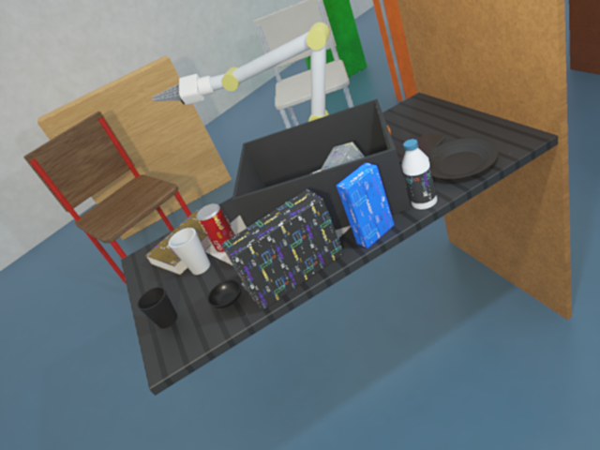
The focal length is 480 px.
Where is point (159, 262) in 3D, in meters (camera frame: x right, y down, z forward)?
(-0.386, 0.102, 1.312)

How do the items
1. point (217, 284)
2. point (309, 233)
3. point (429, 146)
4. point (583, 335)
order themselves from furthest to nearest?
point (583, 335) > point (429, 146) > point (217, 284) > point (309, 233)

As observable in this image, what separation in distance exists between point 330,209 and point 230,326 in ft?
1.191

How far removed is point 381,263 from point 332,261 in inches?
40.32

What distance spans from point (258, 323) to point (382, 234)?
352mm

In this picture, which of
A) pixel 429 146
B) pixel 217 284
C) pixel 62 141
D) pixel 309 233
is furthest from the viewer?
pixel 62 141

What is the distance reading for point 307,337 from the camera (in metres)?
1.899

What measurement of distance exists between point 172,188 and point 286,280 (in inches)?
55.87

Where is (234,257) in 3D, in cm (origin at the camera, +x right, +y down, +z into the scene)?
(-13.3, 6.6, 96.8)

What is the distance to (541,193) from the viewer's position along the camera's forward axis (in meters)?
1.358

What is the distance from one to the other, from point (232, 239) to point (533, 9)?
0.839m

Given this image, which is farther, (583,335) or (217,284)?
(583,335)

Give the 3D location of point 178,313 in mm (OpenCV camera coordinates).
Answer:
(-294, 215, 1154)

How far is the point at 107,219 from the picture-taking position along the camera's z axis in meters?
2.294

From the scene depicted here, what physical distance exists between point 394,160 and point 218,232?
48.6 centimetres

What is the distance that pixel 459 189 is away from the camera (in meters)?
1.154

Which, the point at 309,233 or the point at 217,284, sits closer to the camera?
the point at 309,233

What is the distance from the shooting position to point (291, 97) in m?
2.733

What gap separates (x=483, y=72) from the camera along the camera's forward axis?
130.9 centimetres

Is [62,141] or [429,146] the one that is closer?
[429,146]

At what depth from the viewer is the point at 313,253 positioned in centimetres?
106.7

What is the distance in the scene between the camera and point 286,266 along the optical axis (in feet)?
3.421

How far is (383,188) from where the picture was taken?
3.683 ft
